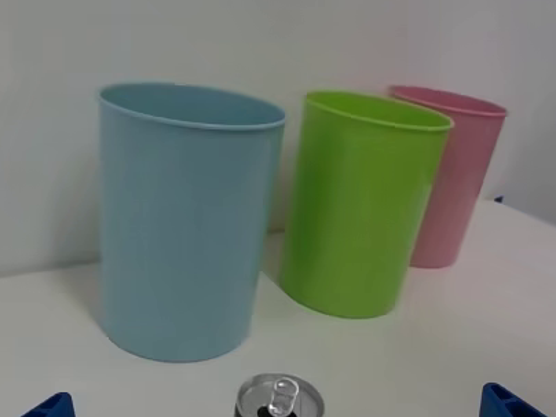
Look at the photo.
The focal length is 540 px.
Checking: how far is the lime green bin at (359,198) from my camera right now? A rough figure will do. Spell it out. Fifty-four centimetres.
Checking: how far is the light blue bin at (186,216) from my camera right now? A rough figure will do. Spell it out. Forty-three centimetres.
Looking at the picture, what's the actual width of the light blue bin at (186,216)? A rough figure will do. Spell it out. Fourteen centimetres.
